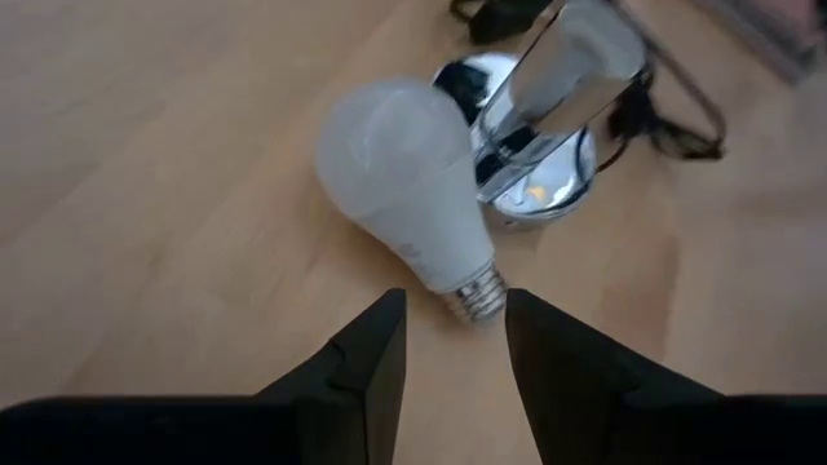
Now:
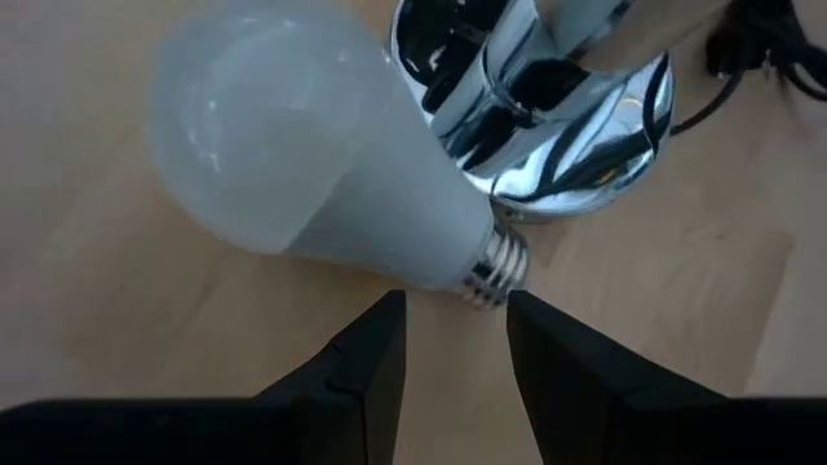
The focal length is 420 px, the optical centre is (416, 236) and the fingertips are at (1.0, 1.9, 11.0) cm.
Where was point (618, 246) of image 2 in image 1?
[571, 248]
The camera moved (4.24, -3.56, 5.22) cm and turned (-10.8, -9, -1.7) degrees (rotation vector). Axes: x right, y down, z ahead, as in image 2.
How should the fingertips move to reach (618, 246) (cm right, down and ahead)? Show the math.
Same point in image 1: (571, 248)
Lens distortion: small
Corrected for the turn = (571, 248) rotated by (10.8, 9, 1.7) degrees = (655, 172)
Disparity in y = 172 − 246 = -74 px
Pixels from centre = 172 − 236 = -64 px
Depth = (focal length × move down − pixels from centre × move ahead) ÷ disparity = (420 × (-3.56) − (-64) × 5.22) ÷ (-74) = (-1495.2 − (-334.08)) ÷ (-74) = -1161.12 ÷ (-74) = 15.7 cm
Right of the camera = (x − centre x) × depth ÷ focal length = (618 − 416) × 15.7 ÷ 420 = 7.6 cm
Down from the camera = (y − centre y) × depth ÷ focal length = (246 − 236) × 15.7 ÷ 420 = 0.4 cm
Offset = (right, down, depth) − fingertips = (7.6, 0.4, 15.7) − (1.0, 1.9, 11.0) = (6.6, -1.5, 4.7) cm
If I closed now, would that point be between the fingertips? no
